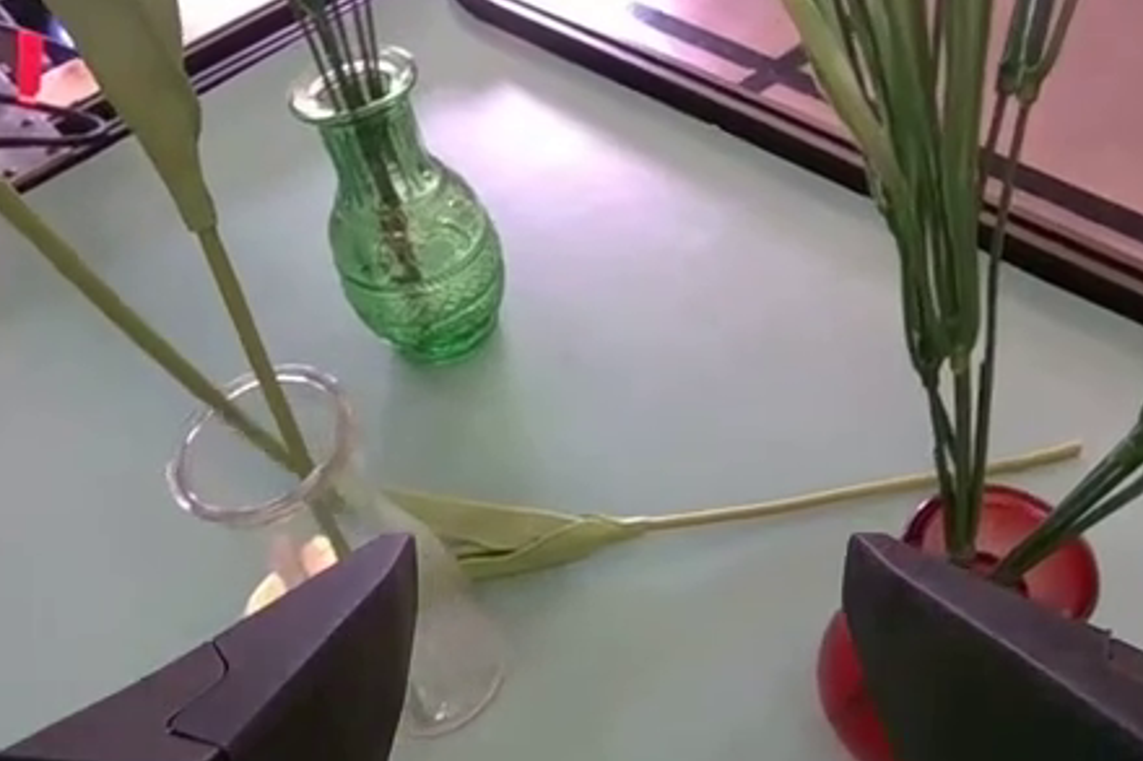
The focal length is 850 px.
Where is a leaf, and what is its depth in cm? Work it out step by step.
Position in the image: (510, 541)
Edges: (510, 574), (518, 507)
Size in pixels = sqrt((518 - 510)^2 + (574 - 507)^2) = 67 px
Actual size ≈ 2.5 cm
Distance from the camera = focal length * actual size / size in pixels = 850 * 2.5 / 67 = 31.7 cm
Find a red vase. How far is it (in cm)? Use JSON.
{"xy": [1058, 583], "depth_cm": 18.8}
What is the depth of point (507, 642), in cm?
30.8
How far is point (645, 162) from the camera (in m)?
0.467
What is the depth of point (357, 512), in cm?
22.0
